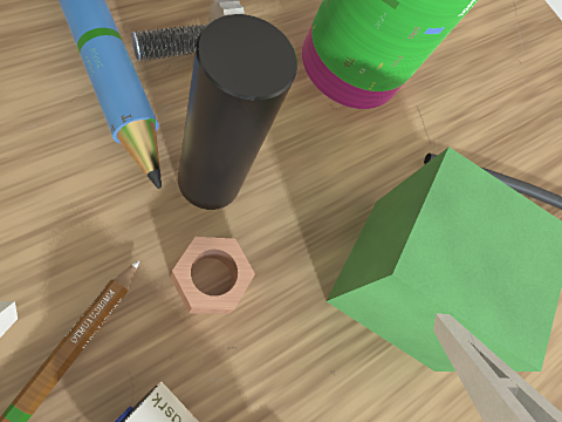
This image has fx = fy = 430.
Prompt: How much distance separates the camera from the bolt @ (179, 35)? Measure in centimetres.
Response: 17.8 centimetres.

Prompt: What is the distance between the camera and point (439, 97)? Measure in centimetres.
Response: 23.2 centimetres.

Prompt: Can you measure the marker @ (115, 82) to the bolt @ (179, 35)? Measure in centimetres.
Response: 3.5 centimetres.

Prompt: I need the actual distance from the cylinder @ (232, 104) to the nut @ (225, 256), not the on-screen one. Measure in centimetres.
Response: 7.0 centimetres.

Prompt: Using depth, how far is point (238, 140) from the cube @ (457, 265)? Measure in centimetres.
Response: 7.7 centimetres.

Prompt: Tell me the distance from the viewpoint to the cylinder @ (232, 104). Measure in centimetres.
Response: 10.7 centimetres.

